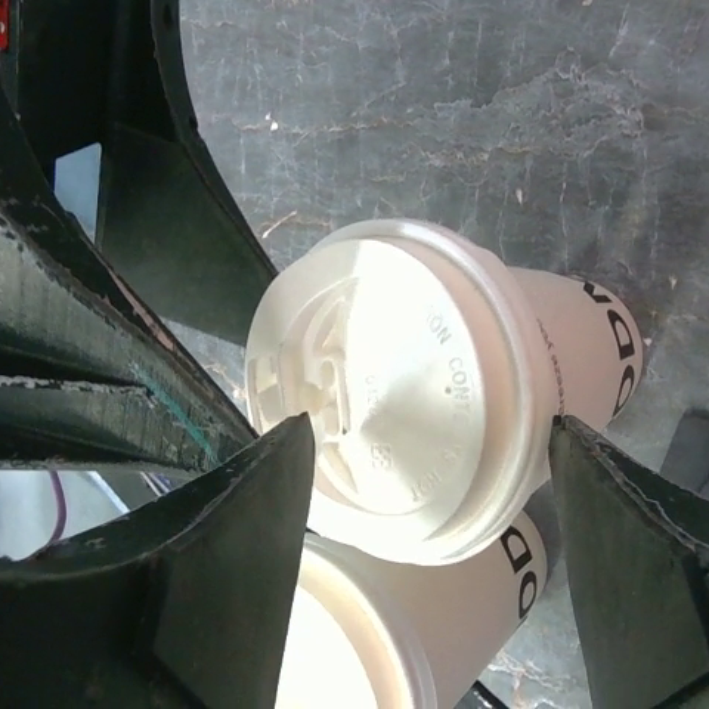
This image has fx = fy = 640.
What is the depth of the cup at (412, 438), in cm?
15.8
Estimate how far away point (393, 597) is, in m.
0.20
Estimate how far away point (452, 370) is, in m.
0.14
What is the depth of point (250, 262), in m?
0.21
